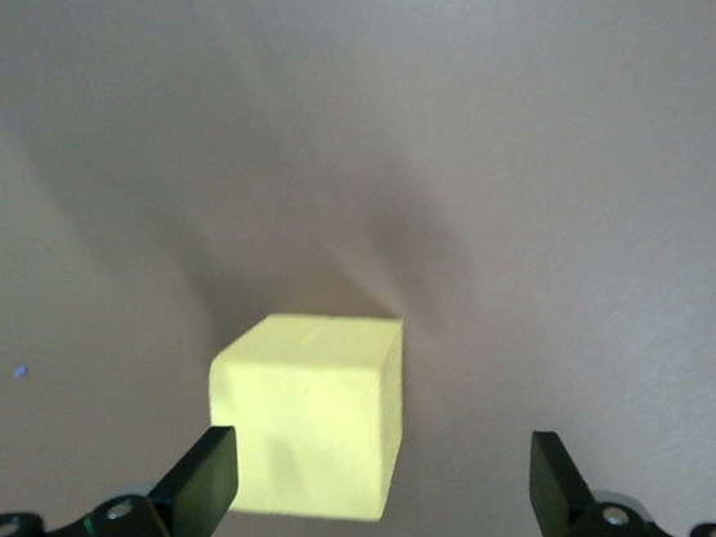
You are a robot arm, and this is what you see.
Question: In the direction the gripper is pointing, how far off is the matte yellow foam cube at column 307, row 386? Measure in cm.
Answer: 1.2 cm

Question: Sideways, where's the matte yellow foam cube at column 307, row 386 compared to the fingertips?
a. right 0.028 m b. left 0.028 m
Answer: b

